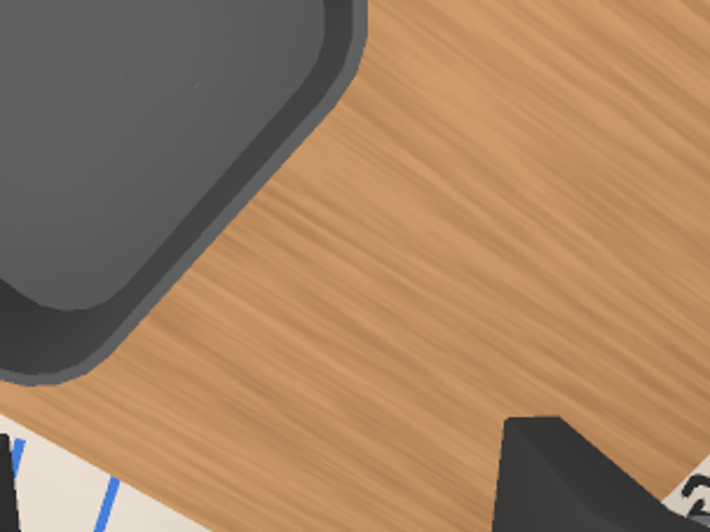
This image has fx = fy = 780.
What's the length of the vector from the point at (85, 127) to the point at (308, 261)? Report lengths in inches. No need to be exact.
Approximately 3 in.

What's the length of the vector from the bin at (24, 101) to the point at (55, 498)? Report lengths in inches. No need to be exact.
Approximately 5 in.

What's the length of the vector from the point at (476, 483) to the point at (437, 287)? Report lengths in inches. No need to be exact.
Approximately 3 in.

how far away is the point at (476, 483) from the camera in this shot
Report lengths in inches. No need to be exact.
That's 11 in.

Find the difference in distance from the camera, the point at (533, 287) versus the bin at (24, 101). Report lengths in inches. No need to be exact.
It's 2 in farther away.

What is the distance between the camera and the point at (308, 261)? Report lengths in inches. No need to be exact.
Maybe 10 in.

